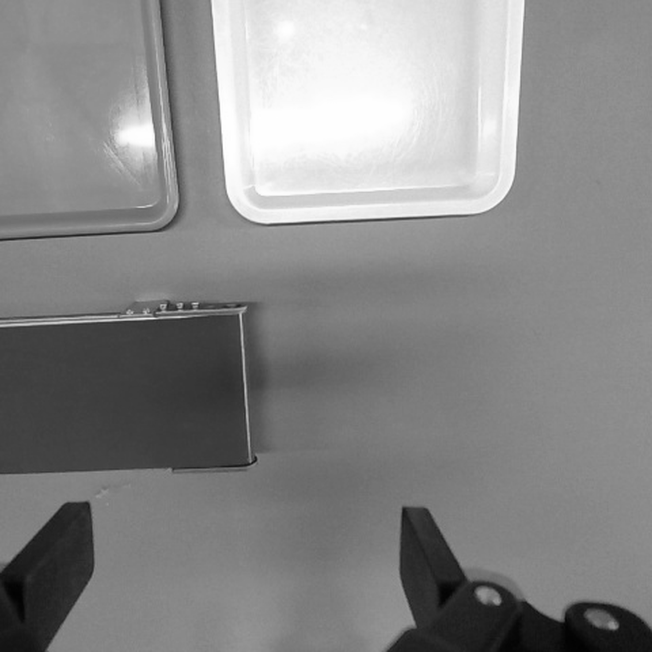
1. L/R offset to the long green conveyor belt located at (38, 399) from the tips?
8.6 in to the left
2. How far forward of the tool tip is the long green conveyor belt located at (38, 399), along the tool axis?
Approx. 12.8 in
